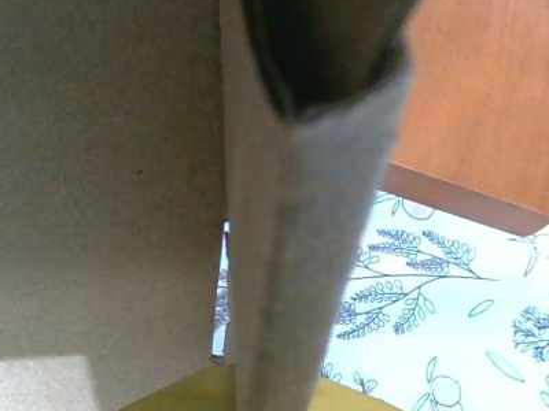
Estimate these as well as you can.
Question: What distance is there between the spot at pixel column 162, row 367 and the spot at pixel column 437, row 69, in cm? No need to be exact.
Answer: About 13 cm

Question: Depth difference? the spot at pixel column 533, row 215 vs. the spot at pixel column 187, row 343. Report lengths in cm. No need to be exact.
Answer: About 4 cm

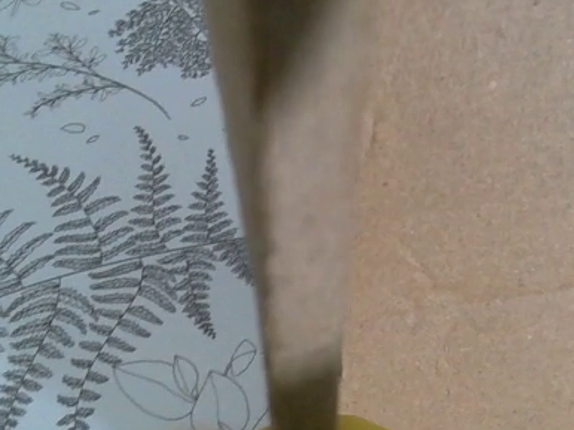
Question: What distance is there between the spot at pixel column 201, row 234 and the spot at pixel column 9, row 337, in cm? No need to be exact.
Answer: About 6 cm

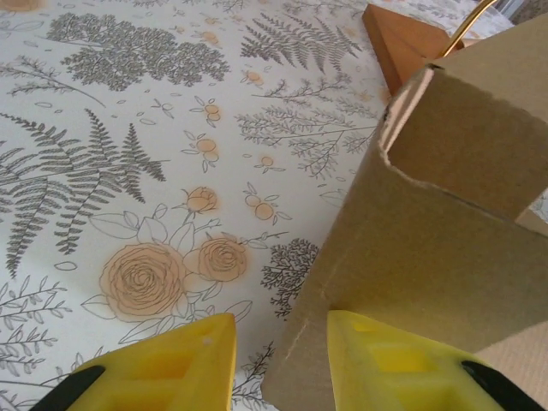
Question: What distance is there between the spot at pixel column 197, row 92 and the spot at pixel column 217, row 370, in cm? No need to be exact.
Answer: About 22 cm

